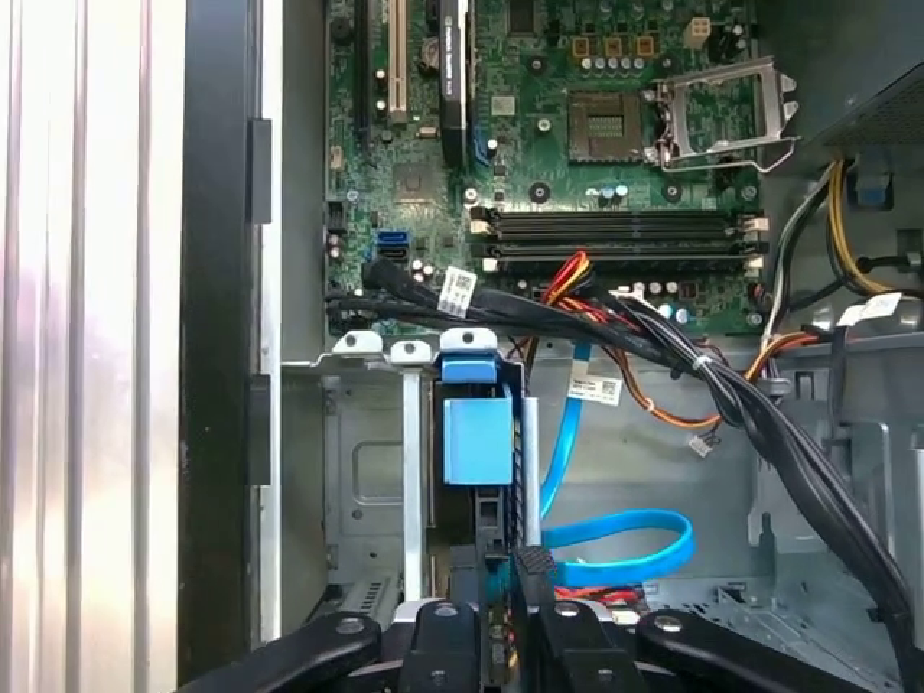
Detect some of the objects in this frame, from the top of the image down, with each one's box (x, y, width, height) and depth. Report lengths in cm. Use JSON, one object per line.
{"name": "green motherboard", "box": [326, 0, 436, 335], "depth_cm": 32.7}
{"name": "black memory slot", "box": [352, 0, 19, 152], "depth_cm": 32.3}
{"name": "metal CPU socket bracket", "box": [644, 56, 154, 117], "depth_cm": 32.2}
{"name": "yellow wire", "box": [829, 162, 66, 131], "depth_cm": 30.0}
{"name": "black memory slot", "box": [471, 208, 270, 35], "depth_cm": 31.5}
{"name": "black memory slot", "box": [472, 245, 276, 32], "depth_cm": 29.7}
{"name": "orange and red wire", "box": [515, 251, 302, 179], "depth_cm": 25.7}
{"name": "black cable bundle", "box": [328, 260, 596, 433], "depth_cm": 21.1}

